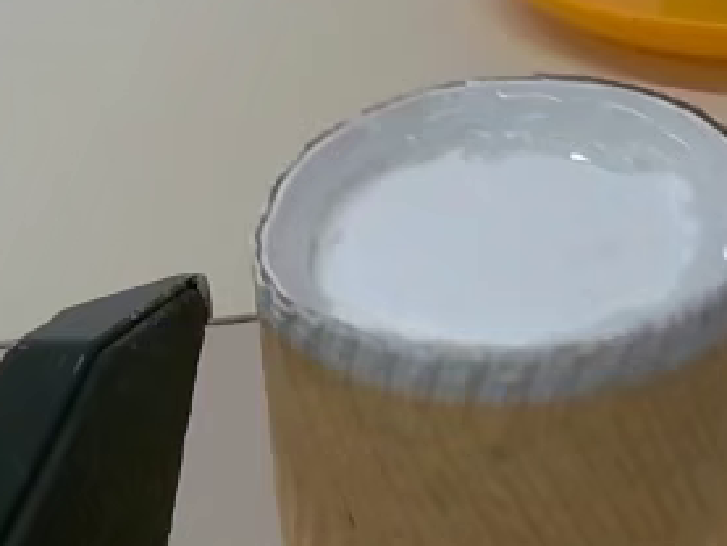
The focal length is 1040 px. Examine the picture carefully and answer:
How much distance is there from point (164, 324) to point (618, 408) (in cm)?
4.2

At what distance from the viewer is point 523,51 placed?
33.2 centimetres

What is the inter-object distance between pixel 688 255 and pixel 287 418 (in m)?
0.04

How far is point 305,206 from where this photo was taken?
11.6cm

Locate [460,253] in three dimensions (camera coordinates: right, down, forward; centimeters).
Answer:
(1.0, -0.2, 10.5)

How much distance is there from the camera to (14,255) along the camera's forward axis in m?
0.28

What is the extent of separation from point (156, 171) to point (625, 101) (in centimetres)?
20.4

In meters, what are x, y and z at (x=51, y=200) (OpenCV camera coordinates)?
(-0.087, -0.020, 0.298)

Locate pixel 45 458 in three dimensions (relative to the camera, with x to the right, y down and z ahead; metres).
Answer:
(-0.020, 0.012, 0.069)

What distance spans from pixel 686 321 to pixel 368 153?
0.147ft

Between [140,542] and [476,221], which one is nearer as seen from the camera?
[140,542]

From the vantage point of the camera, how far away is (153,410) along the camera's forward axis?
0.09 m

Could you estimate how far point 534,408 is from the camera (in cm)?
9.4

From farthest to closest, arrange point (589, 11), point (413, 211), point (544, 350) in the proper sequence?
1. point (589, 11)
2. point (413, 211)
3. point (544, 350)

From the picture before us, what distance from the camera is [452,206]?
4.42 inches

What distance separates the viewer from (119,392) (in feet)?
0.26

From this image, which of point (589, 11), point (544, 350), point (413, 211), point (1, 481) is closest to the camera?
point (1, 481)

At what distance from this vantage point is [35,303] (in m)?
0.26

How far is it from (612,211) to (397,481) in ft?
0.12

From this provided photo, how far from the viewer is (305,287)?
10.4 cm

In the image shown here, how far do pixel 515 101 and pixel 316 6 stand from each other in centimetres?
27.9

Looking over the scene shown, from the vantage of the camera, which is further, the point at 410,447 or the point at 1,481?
the point at 410,447

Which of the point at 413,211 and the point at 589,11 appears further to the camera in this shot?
the point at 589,11
